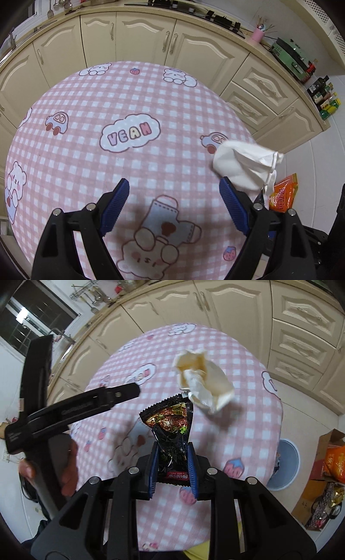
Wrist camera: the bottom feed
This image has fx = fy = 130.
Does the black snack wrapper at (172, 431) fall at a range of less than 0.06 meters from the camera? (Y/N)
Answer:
N
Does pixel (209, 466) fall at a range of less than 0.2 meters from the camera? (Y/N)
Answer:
Y
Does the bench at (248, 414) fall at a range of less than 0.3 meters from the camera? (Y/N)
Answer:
Y
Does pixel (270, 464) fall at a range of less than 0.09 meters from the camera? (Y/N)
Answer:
N
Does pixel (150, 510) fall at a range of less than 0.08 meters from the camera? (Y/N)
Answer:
N
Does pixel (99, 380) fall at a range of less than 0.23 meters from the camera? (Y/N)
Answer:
N
